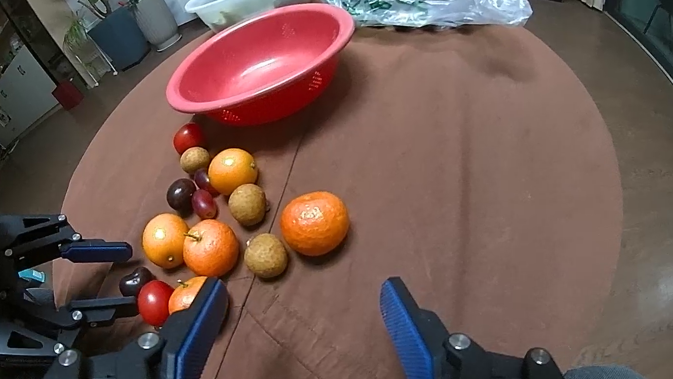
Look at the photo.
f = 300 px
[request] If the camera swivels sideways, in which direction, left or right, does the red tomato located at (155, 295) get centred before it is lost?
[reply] Left
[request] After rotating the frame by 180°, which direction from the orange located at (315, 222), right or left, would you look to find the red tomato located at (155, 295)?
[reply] Right
